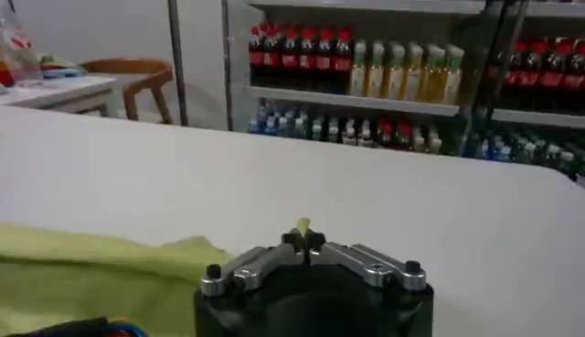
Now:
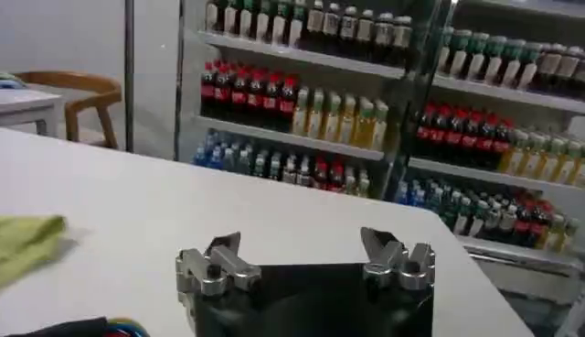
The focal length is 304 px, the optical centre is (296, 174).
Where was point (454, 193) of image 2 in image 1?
[551, 148]
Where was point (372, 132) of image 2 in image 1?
[444, 83]
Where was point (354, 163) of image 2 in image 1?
[421, 123]
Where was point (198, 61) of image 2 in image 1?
[244, 28]
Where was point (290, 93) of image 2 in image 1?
[345, 49]
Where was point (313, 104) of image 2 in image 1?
[373, 59]
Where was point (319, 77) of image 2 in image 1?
[377, 27]
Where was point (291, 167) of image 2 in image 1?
[350, 131]
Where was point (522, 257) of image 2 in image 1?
out of view
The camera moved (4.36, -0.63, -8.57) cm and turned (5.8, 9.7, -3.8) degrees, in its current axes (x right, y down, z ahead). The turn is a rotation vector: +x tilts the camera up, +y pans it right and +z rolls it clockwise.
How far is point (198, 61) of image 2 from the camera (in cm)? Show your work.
Match in image 1: (244, 28)
Lens distortion: small
Without the rotation = (244, 28) rotated by (-5.8, -9.7, 3.8) degrees = (201, 54)
Shift in y = 54 − 61 = -7 px, too small to triangulate
Depth ≈ 179.6 cm
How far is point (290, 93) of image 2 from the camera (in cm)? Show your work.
Match in image 1: (345, 49)
Lens distortion: small
Without the rotation = (345, 49) rotated by (-5.8, -9.7, 3.8) degrees = (299, 87)
Shift in x = 299 − 290 = 9 px, too small to triangulate
Depth ≈ 132.6 cm
